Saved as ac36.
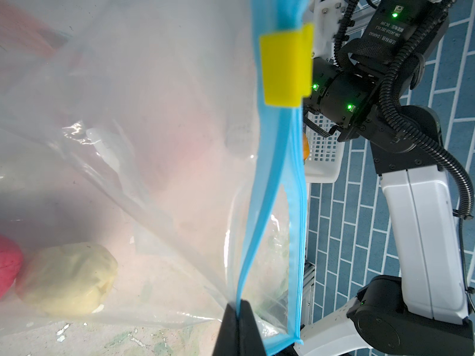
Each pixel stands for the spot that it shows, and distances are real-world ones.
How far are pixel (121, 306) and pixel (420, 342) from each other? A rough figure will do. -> The distance is about 39cm.
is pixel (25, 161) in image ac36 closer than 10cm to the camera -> no
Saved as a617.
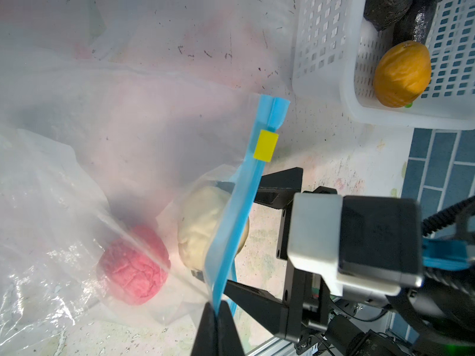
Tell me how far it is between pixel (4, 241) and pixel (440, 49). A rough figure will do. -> I'd say 64cm.
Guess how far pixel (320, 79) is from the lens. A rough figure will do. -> That's 23cm.
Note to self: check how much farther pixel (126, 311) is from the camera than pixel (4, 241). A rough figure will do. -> 7cm.
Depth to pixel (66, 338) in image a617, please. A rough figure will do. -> Pixel (66, 338) in image a617 sits about 19cm away.
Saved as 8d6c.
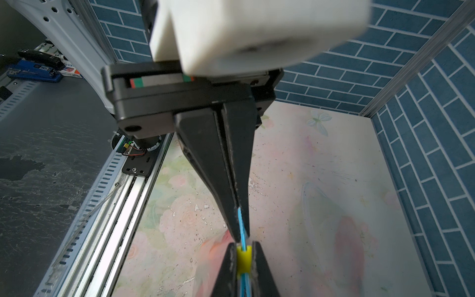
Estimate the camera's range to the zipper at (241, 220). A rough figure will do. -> Around 9cm.
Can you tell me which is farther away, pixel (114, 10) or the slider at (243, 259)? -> Pixel (114, 10) is the more distant one.
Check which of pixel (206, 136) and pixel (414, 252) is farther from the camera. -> Pixel (414, 252), I'd say.
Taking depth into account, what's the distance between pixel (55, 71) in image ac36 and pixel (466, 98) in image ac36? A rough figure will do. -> Straight line: 73cm.
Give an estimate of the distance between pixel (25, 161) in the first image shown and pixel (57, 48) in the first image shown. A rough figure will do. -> roughly 11cm
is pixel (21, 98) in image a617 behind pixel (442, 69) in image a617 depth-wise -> no
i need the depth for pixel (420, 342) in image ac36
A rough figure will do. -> 22cm or so.
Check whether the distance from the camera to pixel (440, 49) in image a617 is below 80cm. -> yes
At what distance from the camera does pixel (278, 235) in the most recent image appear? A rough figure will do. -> I'd estimate 42cm.
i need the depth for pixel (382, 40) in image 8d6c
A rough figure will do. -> It's 49cm away.
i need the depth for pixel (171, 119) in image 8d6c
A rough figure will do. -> Roughly 8cm from the viewpoint.
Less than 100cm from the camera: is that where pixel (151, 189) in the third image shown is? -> yes
